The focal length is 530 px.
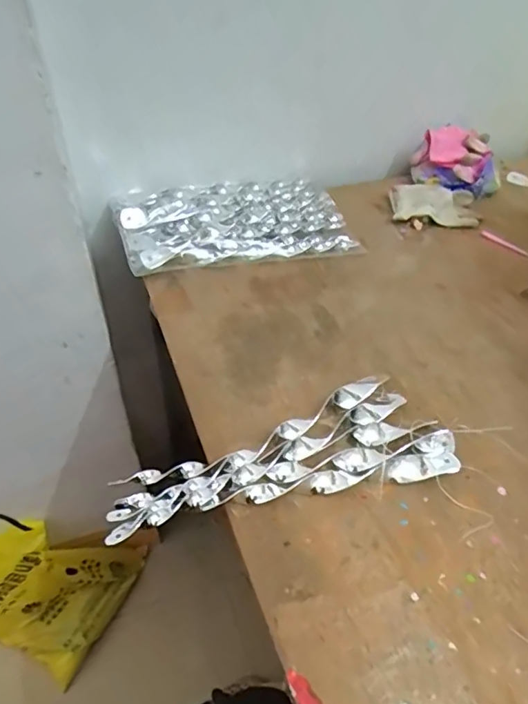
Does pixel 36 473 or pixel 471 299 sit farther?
pixel 36 473

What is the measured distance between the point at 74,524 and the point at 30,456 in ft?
0.758

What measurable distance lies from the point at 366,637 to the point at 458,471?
165 millimetres

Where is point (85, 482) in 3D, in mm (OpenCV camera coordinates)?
(-316, 231, 943)

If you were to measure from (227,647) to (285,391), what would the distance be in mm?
790

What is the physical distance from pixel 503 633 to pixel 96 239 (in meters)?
0.684

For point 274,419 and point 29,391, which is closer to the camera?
point 274,419

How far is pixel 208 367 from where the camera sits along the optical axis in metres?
0.546

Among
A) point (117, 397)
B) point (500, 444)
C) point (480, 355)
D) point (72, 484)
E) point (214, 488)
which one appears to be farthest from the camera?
point (72, 484)

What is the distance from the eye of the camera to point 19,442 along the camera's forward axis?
80.5 cm

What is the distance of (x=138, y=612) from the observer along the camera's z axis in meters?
1.095

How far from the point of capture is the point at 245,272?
669 mm

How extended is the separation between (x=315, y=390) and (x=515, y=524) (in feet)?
0.692

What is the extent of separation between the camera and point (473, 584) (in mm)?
399

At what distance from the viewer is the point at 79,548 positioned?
102.6cm

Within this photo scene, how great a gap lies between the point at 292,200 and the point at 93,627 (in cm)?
85.1

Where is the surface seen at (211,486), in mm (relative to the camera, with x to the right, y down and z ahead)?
(-42, 109, 428)

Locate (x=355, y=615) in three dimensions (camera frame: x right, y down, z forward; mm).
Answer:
(65, 187, 379)

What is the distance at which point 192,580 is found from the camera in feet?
3.702

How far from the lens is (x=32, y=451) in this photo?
2.722ft

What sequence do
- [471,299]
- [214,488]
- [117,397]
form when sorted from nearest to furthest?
[214,488] < [471,299] < [117,397]

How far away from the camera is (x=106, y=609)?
3.357 ft
